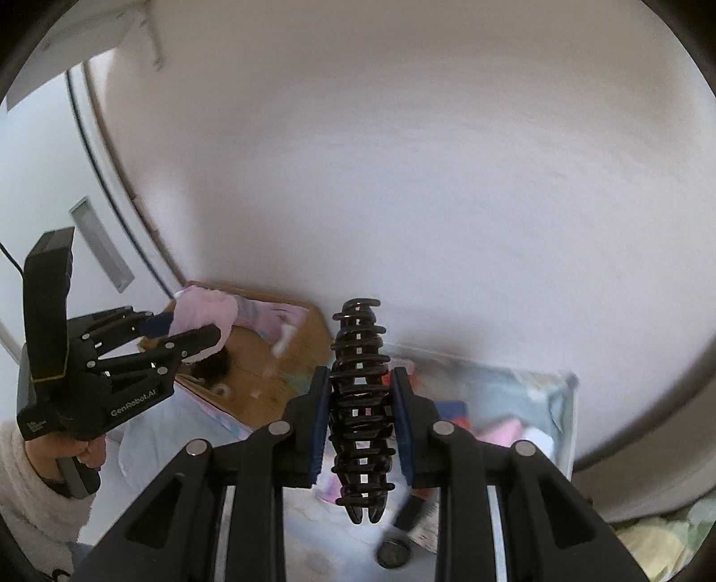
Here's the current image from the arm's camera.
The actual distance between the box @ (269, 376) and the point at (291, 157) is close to 0.23 m.
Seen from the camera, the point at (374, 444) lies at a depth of 0.10 m.
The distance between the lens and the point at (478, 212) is 0.19 m.
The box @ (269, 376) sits 0.29 m from the camera.
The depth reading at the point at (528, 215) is 0.17 m.
